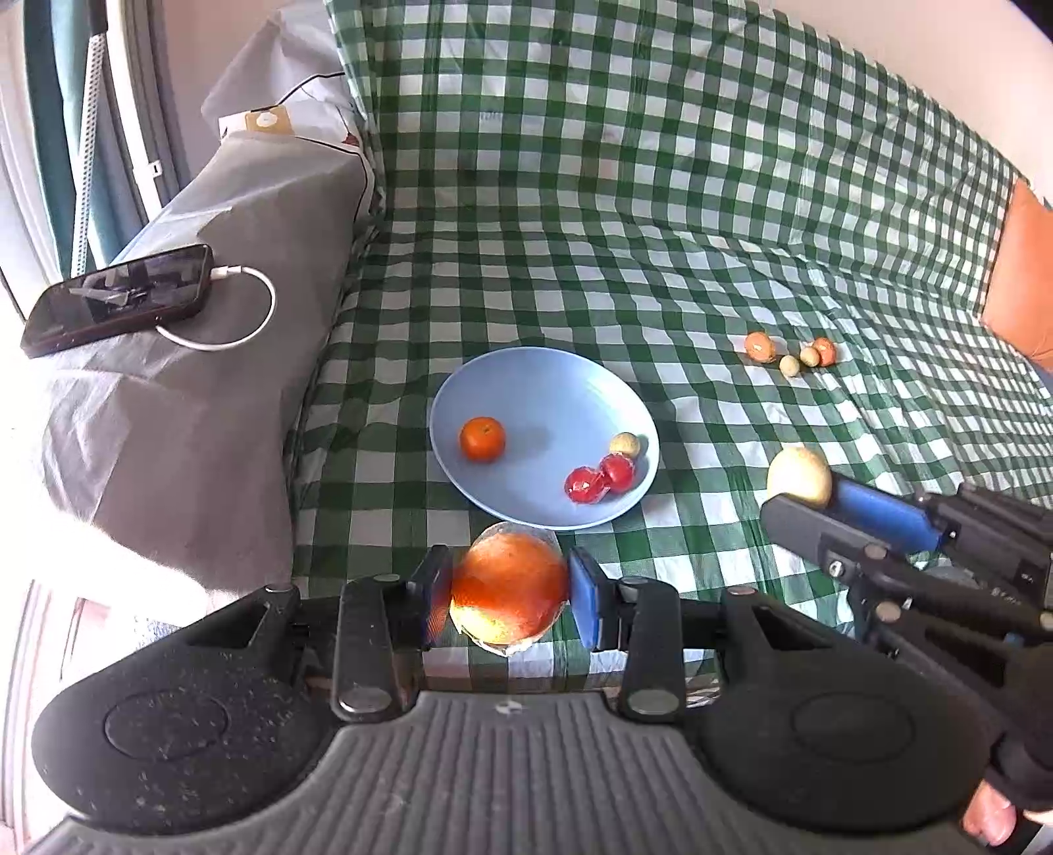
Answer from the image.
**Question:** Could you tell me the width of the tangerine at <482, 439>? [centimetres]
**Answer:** 3.9 centimetres.

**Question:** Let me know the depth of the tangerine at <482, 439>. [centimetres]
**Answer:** 39.1 centimetres.

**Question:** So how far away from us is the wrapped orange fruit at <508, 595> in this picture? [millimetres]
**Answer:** 126 millimetres.

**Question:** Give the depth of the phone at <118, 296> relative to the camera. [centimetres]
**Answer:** 24.7 centimetres.

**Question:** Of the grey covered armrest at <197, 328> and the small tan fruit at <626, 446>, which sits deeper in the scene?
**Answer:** The small tan fruit.

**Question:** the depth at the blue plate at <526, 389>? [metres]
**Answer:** 0.460 metres.

